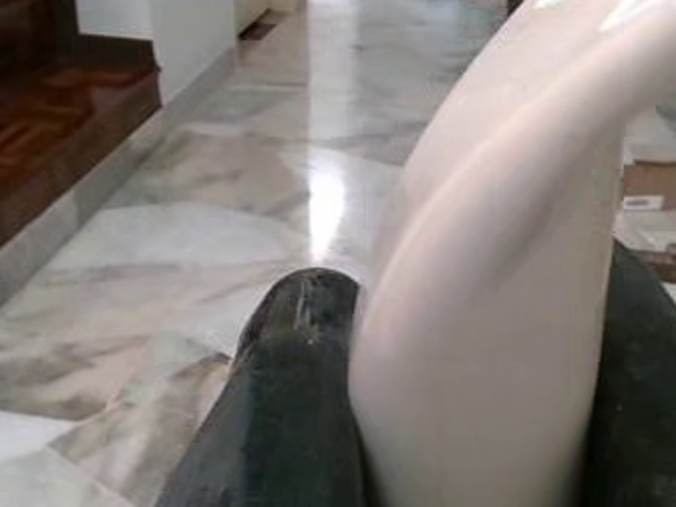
(1) Depth-wise, the spot at (51, 421) or the spot at (369, 481): which comes first?
Solution: The spot at (369, 481).
(2) The spot at (23, 463): how much farther than the spot at (383, 505)? Roughly is fine.
Solution: 102 centimeters.
(3) Please give distance of the spot at (369, 481) from the spot at (23, 463). Roughly is fine.
Solution: 114 centimeters.
